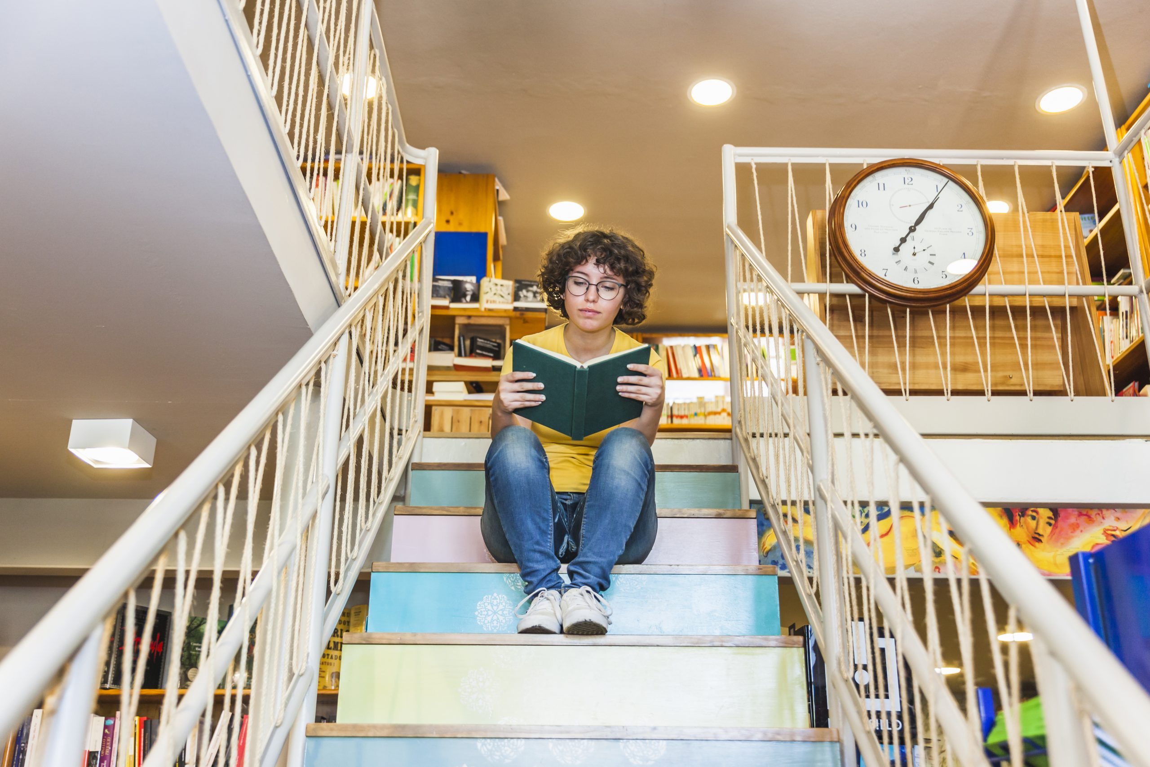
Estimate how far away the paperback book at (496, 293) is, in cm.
410.2
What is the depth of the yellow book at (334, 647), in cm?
333.0
